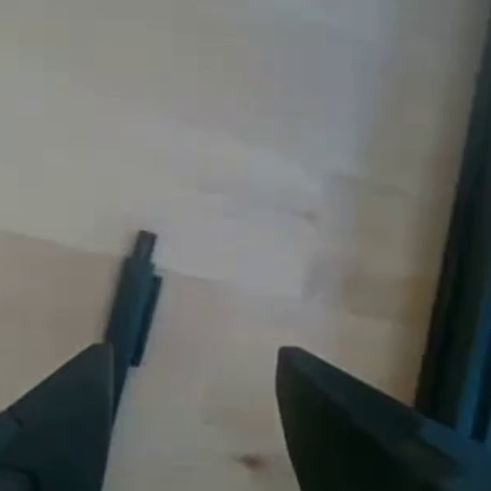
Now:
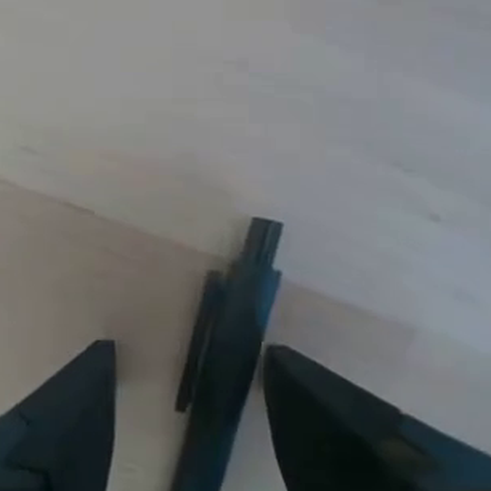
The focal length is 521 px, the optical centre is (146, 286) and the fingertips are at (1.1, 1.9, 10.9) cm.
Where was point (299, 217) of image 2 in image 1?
[158, 221]
